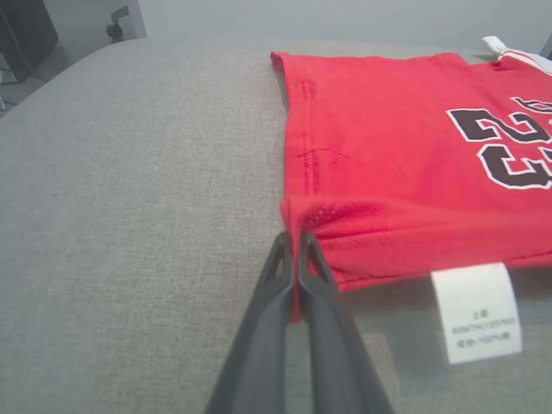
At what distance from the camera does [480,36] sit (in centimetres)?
62.7

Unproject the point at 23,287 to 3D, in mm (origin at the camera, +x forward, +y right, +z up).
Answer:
(149, -129, -41)

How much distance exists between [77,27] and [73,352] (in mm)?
2266

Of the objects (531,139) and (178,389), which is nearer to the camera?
(178,389)

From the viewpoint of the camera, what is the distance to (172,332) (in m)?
0.132

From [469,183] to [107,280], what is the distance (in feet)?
0.722

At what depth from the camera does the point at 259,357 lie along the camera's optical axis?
0.197 feet

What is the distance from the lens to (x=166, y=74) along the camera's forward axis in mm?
296

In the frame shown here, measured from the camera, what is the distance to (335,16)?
0.640 m

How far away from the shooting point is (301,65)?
0.270m

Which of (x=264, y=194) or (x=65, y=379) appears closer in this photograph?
(x=65, y=379)

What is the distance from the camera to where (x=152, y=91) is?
10.68 inches

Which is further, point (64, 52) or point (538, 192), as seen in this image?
point (64, 52)

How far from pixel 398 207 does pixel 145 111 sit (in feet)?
0.715

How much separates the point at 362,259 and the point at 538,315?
0.355 feet

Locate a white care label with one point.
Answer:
(476, 310)

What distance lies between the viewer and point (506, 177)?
175mm

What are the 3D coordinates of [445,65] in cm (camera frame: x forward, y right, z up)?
(28.5, 18.0, 15.1)
